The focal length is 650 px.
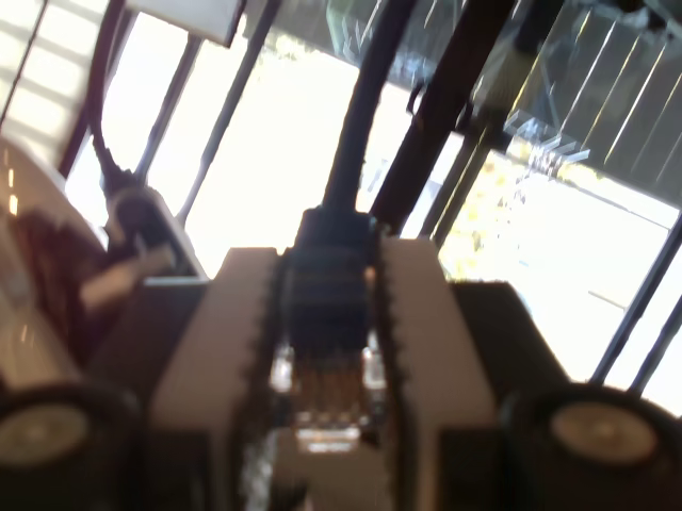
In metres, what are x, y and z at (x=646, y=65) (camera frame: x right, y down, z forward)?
(1.464, -0.925, 3.114)

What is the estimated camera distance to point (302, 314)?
0.343 ft

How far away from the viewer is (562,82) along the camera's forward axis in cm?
301.5

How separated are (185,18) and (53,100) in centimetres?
62.9

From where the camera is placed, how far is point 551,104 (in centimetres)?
304.2

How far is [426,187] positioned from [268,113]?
0.857 metres

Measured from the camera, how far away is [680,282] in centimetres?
322.8

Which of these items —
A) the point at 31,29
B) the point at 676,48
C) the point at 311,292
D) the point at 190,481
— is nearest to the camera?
the point at 190,481

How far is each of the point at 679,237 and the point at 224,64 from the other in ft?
7.653

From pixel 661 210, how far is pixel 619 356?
0.781m

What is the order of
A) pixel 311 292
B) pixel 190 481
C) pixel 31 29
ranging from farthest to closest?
pixel 31 29 → pixel 311 292 → pixel 190 481

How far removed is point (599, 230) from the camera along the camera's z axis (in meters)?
3.336

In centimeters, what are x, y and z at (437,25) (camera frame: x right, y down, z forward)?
(39.0, -92.6, 257.6)

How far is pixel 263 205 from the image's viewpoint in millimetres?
3002

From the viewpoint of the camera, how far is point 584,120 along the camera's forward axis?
3131mm

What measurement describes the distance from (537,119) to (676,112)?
76.5cm

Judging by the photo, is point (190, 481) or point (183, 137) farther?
point (183, 137)

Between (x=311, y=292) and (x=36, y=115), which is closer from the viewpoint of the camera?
(x=311, y=292)

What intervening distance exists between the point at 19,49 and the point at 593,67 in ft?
7.948

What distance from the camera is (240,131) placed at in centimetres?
290.6

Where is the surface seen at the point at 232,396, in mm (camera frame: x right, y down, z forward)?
(-13, 16, 78)

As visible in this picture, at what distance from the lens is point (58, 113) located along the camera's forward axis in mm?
2352
